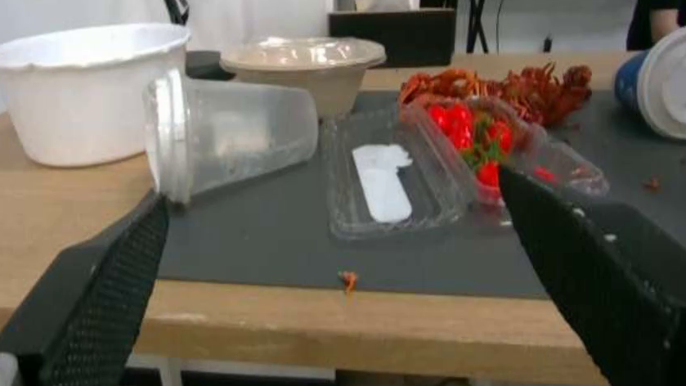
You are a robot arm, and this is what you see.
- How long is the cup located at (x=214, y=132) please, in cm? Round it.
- 16 centimetres
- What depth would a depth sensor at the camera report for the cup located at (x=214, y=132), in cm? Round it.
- 34 centimetres
